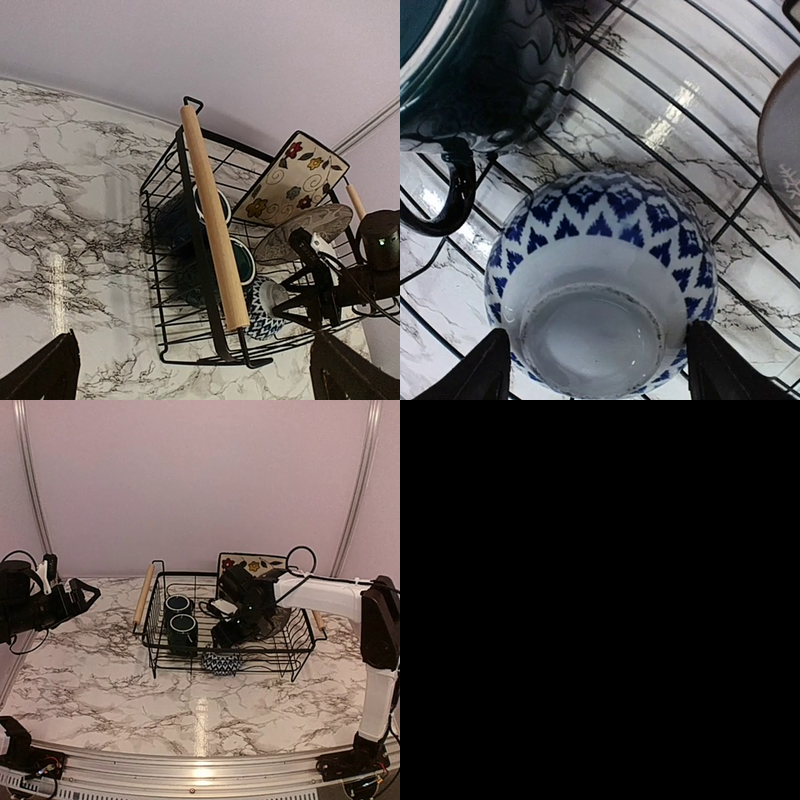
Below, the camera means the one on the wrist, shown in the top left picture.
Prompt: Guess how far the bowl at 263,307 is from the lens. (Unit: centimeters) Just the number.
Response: 40.4

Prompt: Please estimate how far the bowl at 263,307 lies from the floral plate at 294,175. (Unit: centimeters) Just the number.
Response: 25.8

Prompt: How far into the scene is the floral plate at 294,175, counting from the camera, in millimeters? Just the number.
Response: 523

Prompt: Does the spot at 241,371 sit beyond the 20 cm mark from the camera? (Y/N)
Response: Y

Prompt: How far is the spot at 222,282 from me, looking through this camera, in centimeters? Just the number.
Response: 22.1

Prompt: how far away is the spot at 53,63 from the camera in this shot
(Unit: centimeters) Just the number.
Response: 44.2

